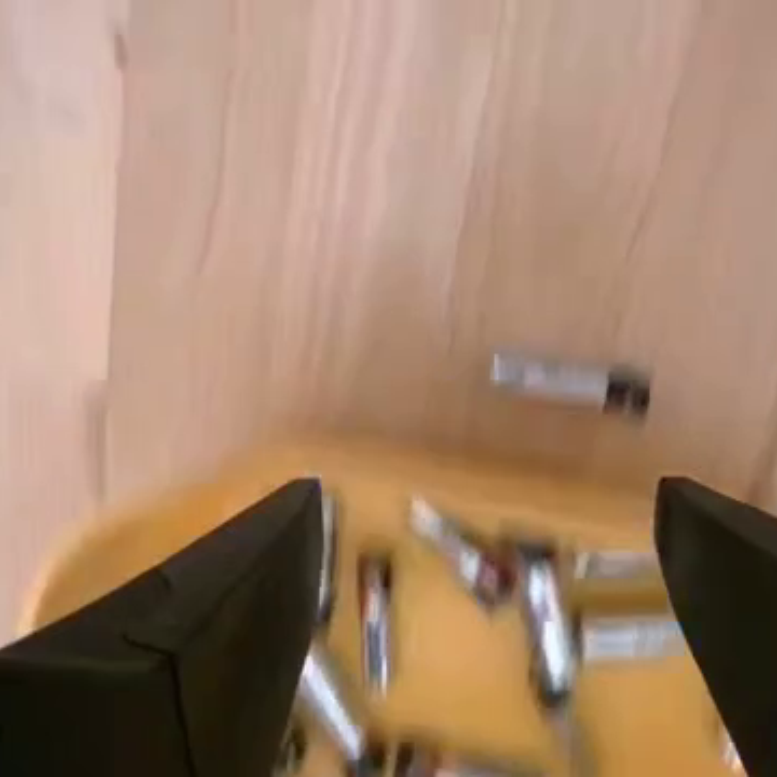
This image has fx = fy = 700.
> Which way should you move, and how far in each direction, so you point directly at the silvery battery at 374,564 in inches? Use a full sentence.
Lining the jaws up with the silvery battery at 374,564 requires a translation of 1.0in left and 2.3in down.
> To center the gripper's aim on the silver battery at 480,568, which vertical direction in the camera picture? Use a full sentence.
To point straight at the silver battery at 480,568, the robot's hand shifts in its camera picture down.
